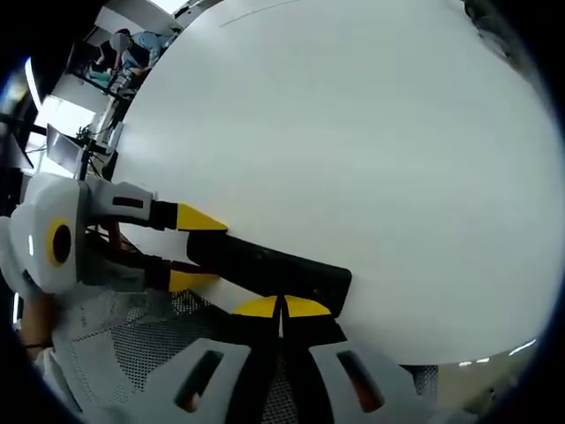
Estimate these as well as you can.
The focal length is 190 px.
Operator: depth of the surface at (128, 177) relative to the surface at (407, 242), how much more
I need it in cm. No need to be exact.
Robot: 19 centimetres.
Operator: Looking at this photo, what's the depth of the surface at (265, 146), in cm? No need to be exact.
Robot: 16 centimetres.
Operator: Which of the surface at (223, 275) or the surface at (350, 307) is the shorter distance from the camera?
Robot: The surface at (350, 307).
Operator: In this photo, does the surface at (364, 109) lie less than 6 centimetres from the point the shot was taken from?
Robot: Nope.
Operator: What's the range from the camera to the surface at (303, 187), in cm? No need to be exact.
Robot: 15 centimetres.
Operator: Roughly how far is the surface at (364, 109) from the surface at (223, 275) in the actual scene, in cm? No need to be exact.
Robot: 19 centimetres.
